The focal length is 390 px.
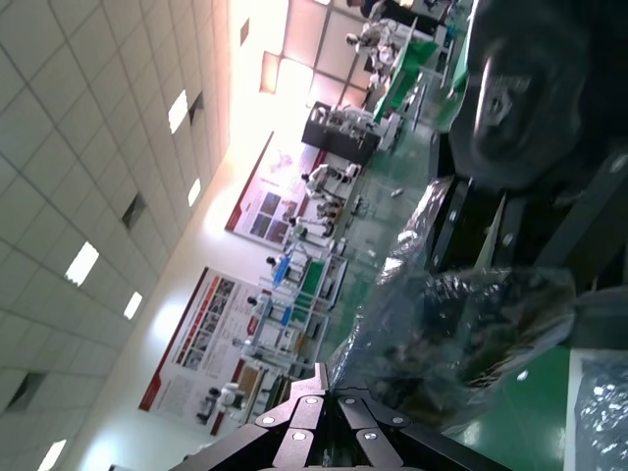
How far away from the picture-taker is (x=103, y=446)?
6909 mm

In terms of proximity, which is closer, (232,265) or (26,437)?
(26,437)

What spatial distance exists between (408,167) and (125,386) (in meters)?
6.551

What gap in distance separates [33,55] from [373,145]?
18.123 ft

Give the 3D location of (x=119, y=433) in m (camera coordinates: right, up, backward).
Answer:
(-3.539, -3.669, -7.010)

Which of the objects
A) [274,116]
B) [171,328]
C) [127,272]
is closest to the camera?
[127,272]

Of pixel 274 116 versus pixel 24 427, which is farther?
pixel 274 116

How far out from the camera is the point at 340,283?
7.093m

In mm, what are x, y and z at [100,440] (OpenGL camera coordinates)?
(-3852, -3765, -6949)

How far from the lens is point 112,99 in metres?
4.642

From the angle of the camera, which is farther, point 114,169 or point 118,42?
point 114,169

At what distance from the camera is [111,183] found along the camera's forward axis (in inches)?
206.22

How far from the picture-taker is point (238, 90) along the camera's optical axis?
29.112ft

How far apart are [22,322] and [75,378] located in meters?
2.162

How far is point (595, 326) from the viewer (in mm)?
437

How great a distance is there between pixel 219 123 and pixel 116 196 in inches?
138.83

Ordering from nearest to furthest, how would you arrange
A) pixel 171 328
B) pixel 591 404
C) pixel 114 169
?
pixel 591 404, pixel 114 169, pixel 171 328

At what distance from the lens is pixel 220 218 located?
8577 millimetres

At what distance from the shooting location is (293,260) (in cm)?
720.9

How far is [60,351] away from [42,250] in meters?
1.917

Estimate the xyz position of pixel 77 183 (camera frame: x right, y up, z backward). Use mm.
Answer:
(-2783, 605, -4529)

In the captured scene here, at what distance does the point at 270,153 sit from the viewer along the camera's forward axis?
357.40 inches

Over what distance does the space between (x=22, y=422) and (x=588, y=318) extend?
6.781 metres
